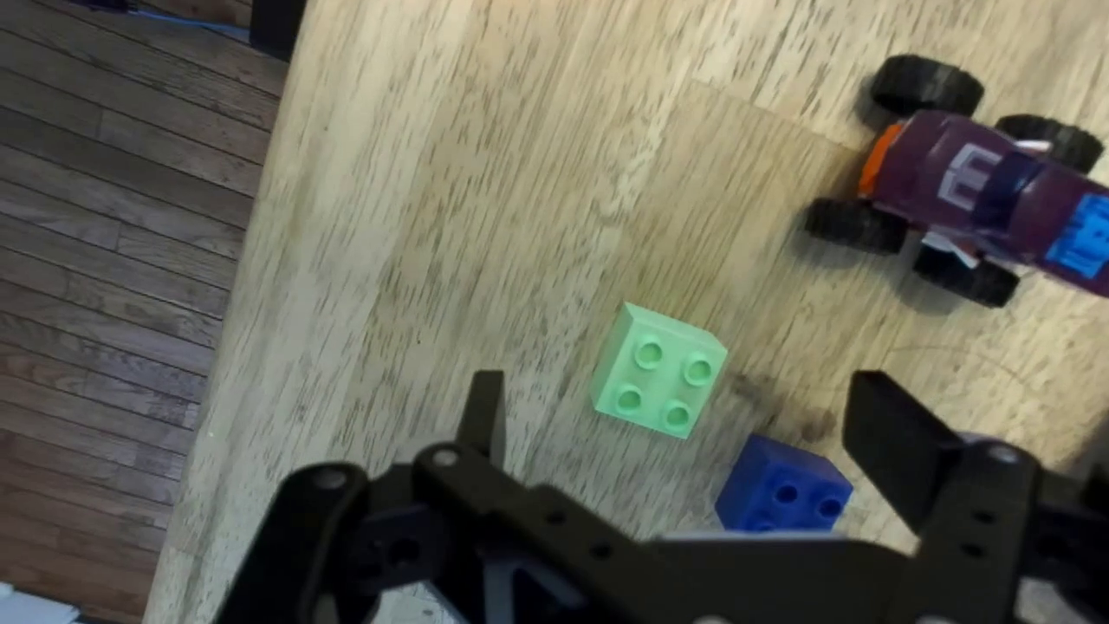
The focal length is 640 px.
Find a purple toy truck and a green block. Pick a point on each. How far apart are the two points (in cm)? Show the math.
Purple toy truck: at (980, 185), depth: about 15.6 cm
Green block: at (664, 356), depth: about 18.7 cm
Offset in the image plane: about 8.5 cm
Depth offset = 18.7 - 15.6 = 3.1 cm
Straight-line distance = sqrt(offset in the image plane^2 + depth offset^2) = sqrt(8.5^2 + 3.1^2) = 9.0 cm
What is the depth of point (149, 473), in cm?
124.9
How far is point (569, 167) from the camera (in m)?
0.192
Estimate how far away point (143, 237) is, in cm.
110.0
